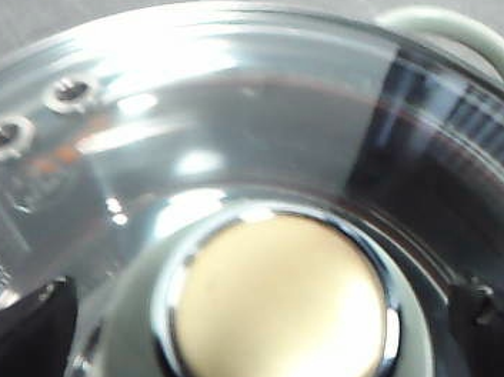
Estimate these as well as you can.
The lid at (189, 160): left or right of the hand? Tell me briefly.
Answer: My answer: left.
